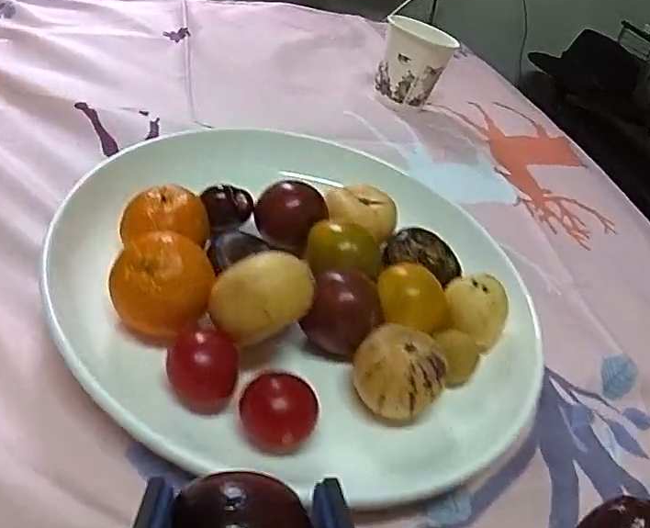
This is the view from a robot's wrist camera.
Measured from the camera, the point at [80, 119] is thirty-eight centimetres away.
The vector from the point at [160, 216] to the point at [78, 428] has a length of eleven centimetres.
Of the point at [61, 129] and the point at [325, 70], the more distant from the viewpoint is the point at [325, 70].
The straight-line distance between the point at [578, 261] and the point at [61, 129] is forty centimetres.
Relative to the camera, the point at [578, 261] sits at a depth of forty-one centimetres.
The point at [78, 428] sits twenty-one centimetres from the camera.
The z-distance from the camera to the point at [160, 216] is twenty-seven centimetres.
